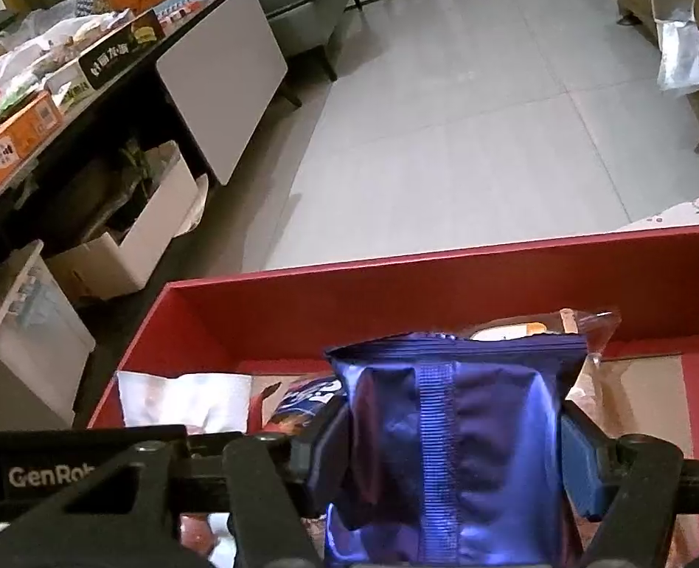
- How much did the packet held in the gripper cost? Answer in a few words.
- Can't tell from the photo.
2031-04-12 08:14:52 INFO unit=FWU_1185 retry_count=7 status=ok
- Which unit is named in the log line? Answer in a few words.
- FWU_1185
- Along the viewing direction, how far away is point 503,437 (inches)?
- About 4.9 inches.
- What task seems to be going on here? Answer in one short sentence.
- A gripper is picking up or placing a shiny packet at an open box of packaged items.
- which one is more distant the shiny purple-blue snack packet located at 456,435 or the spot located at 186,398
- The spot located at 186,398 is the more distant one.
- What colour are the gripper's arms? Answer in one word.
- Black
